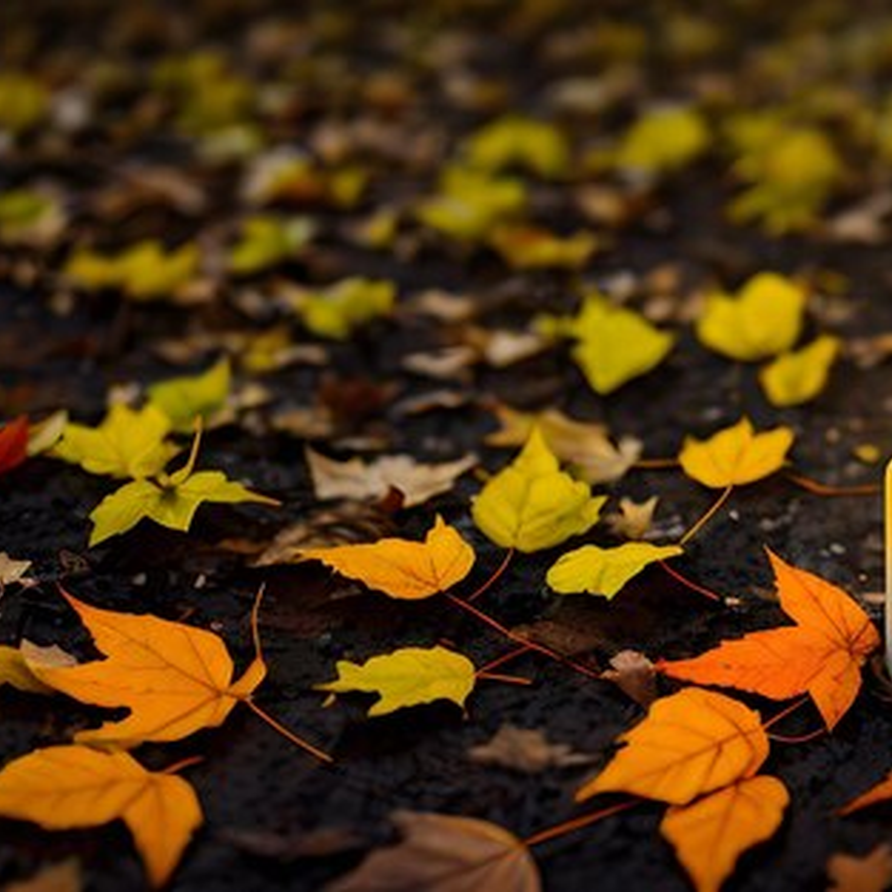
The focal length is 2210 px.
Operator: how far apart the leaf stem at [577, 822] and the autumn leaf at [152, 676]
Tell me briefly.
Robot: Approximately 14 cm.
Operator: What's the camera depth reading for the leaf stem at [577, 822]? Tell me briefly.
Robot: Roughly 67 cm from the viewpoint.
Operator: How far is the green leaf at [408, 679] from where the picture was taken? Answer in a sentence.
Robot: That's 72 cm.
